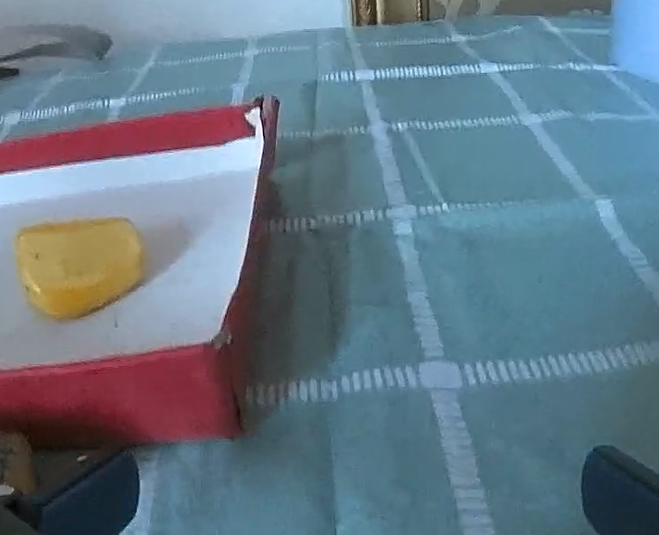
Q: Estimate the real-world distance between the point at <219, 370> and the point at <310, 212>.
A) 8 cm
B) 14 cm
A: B
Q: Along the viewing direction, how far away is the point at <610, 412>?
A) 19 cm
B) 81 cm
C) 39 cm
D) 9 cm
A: A
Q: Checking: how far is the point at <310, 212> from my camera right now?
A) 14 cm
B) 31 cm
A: B
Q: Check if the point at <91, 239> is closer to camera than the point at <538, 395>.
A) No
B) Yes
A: A
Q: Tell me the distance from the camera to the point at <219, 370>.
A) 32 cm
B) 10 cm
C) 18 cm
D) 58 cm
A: C
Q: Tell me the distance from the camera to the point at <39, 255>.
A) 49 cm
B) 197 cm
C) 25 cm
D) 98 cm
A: C
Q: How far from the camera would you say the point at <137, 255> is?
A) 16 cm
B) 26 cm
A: B
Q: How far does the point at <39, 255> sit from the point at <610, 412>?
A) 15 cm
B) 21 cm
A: B
